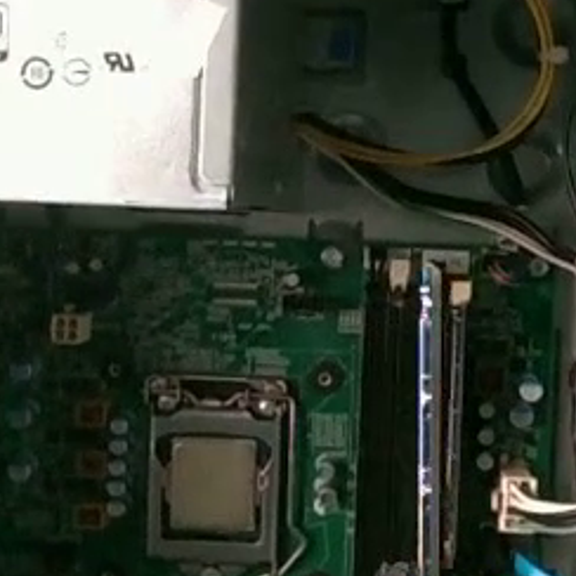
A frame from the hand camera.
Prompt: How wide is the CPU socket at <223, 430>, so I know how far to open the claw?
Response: 4.6 centimetres

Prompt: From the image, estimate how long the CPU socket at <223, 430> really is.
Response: 6.5 centimetres

